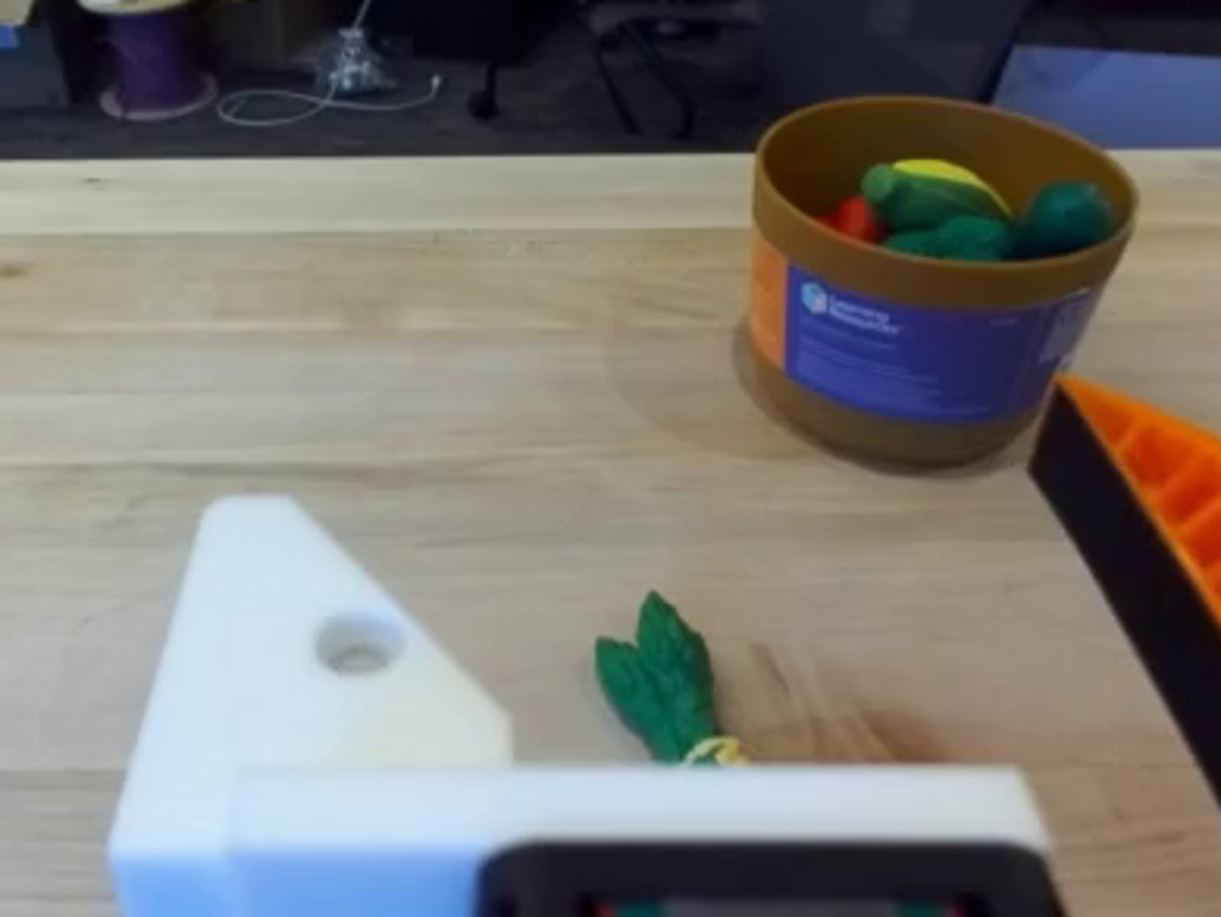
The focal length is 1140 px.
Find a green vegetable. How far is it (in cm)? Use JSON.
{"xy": [665, 683], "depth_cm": 34.2}
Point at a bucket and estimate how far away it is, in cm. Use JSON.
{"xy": [937, 276], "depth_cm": 37.6}
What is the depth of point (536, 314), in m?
0.529
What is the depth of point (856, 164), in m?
0.492
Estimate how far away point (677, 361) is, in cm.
49.8
